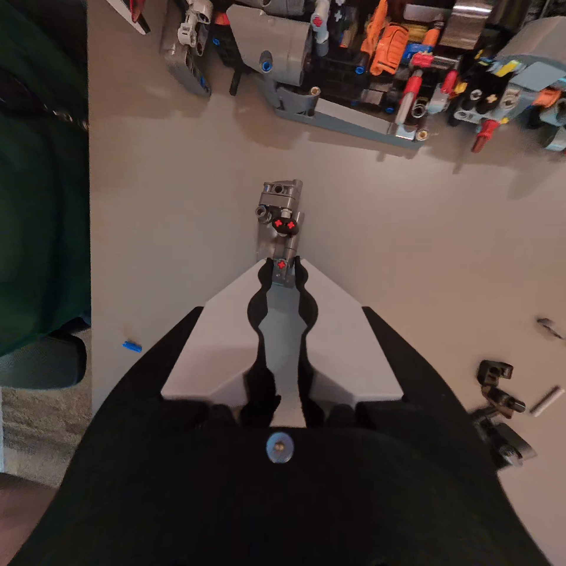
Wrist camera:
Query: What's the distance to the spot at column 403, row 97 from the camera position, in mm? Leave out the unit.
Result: 135
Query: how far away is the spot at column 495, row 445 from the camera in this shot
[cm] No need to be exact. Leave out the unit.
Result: 15
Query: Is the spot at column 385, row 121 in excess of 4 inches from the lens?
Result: yes
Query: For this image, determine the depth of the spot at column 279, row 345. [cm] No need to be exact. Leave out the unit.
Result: 19
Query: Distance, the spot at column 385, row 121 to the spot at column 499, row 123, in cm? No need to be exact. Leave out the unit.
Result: 6
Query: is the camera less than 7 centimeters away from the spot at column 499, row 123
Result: no
